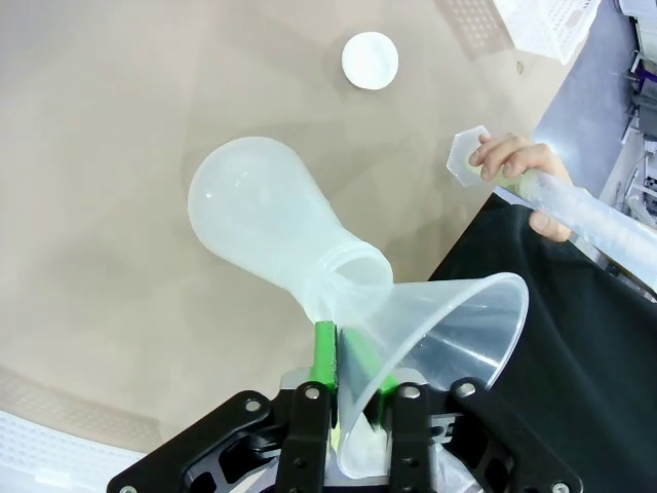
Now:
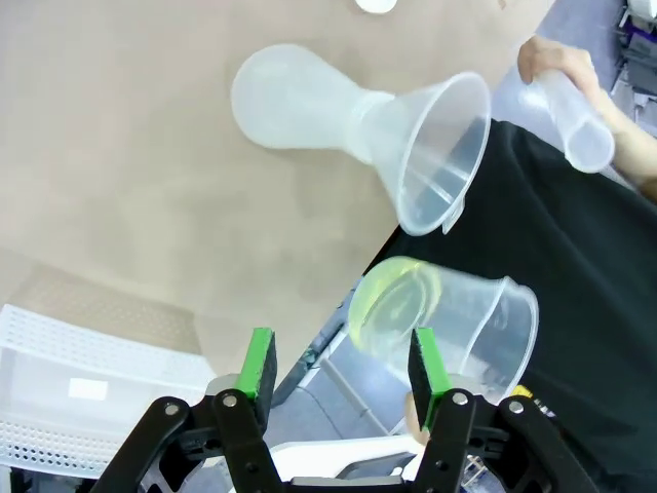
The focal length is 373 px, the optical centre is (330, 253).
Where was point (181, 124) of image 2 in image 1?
[130, 231]
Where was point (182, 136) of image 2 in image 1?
[132, 244]
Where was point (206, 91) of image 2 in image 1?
[158, 193]
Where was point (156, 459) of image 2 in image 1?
on the gripper
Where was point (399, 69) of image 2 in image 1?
[397, 155]
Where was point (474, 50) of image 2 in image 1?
[487, 126]
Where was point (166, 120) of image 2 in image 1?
[113, 227]
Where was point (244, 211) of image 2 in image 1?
[210, 323]
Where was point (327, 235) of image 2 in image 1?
[308, 343]
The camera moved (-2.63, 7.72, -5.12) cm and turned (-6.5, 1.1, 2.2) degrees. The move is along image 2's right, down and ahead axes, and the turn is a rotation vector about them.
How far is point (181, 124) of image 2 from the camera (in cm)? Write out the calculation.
Match in image 1: (130, 231)
Lens distortion: too large to triangulate
Depth by eye ≈ 30.8 cm
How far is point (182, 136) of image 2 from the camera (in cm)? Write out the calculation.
Match in image 1: (132, 244)
Lens distortion: too large to triangulate
Depth by eye ≈ 31.4 cm
